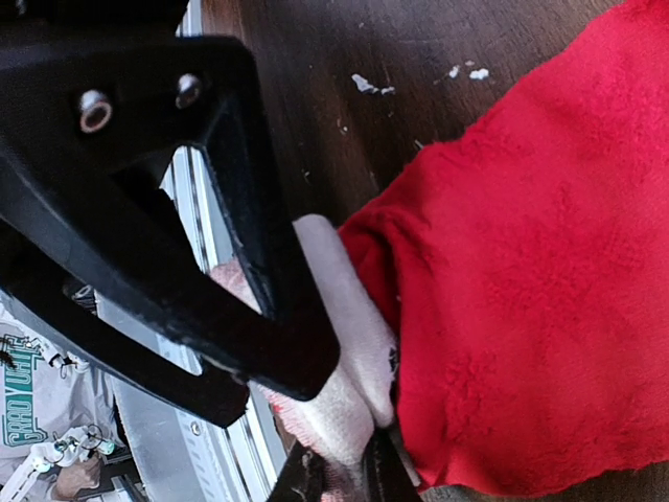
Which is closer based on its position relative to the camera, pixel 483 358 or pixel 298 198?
pixel 483 358

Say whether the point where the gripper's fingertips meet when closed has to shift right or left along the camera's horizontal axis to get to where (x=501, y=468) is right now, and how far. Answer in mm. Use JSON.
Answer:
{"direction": "right", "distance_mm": 35}

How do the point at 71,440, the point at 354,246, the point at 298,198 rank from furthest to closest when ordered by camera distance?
the point at 71,440 → the point at 298,198 → the point at 354,246

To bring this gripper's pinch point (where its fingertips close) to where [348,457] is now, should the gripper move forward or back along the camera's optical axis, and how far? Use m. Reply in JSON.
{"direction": "back", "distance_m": 0.022}

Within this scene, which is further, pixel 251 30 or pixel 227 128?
pixel 251 30

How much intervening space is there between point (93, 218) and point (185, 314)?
0.069 ft

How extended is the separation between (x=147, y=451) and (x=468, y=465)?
452mm

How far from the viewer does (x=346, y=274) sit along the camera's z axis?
0.08 meters

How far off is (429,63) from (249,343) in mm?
78

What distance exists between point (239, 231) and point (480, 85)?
0.06m

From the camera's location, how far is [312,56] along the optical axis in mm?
111

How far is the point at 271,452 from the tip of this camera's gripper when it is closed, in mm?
79

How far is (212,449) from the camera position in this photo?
18.8cm

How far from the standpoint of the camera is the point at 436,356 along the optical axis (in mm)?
74

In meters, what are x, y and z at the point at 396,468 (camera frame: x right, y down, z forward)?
(0.013, 0.048, 0.067)

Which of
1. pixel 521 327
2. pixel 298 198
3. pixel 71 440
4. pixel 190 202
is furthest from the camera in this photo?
pixel 71 440

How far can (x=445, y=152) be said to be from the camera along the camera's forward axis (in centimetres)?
7.3

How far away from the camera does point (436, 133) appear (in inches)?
3.23

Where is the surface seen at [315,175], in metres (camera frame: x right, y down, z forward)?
(-0.008, -0.024, 0.114)

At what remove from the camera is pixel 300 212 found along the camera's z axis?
11.9 cm

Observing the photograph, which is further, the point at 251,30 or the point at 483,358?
the point at 251,30

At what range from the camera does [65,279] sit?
0.237 feet

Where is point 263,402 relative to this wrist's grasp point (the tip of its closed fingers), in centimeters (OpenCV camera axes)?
(-3.6, 1.5, 5.7)

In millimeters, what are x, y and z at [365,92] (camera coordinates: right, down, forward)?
(8, -45, 96)

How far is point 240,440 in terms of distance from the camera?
0.548 ft

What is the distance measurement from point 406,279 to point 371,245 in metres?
0.01

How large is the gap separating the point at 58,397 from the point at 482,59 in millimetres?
1103
